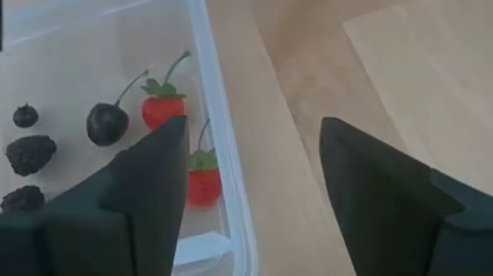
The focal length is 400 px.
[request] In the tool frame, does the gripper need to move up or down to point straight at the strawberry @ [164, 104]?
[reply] down
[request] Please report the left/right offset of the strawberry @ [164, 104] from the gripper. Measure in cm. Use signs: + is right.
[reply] -4.0
